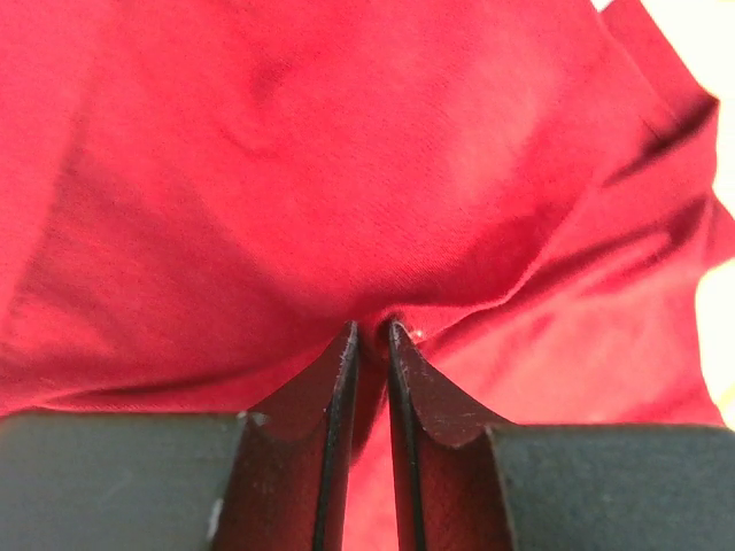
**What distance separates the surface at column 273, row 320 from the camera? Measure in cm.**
Approximately 13.9 centimetres.

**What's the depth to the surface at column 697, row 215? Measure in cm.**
Approximately 19.0 centimetres.

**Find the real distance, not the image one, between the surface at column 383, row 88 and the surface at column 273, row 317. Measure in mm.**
Approximately 78 millimetres.

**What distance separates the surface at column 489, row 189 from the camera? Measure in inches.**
Approximately 6.2 inches.

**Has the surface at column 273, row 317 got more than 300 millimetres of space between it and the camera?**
No.

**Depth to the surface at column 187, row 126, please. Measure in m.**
Approximately 0.119 metres.

